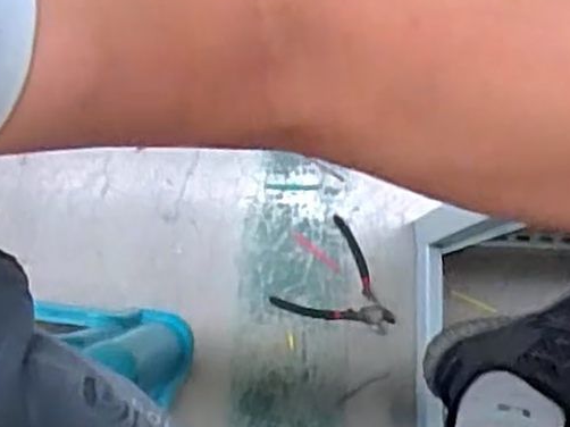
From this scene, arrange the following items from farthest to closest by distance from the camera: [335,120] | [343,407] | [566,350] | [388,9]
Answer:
[343,407], [566,350], [335,120], [388,9]

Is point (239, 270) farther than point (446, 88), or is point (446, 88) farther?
point (239, 270)

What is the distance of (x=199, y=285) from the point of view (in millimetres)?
1098

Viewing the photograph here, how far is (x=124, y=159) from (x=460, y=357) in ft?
1.68

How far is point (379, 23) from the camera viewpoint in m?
0.25

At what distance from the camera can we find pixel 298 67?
0.856 ft

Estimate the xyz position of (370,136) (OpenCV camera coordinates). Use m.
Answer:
(0.028, -0.025, 0.276)

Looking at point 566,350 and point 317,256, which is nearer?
point 566,350

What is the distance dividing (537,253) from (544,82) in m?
0.92

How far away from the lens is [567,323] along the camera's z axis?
0.77 m

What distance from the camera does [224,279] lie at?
3.604 ft

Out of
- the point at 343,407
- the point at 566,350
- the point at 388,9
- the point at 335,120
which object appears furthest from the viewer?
the point at 343,407

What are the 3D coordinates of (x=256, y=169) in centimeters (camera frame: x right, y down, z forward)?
(-3.8, -5.8, 111.0)

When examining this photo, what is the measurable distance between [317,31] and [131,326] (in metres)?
0.75

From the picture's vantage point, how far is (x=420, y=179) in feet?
0.94

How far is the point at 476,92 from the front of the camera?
249 millimetres

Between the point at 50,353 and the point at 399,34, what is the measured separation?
35.8 cm

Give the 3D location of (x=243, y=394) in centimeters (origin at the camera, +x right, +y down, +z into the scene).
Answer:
(-5.3, 22.7, 108.6)

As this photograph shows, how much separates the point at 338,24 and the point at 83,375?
0.33 meters

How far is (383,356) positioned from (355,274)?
0.351ft

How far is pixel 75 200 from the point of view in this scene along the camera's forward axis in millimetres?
1095

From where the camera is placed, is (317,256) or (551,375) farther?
(317,256)

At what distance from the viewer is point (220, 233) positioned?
3.622 ft
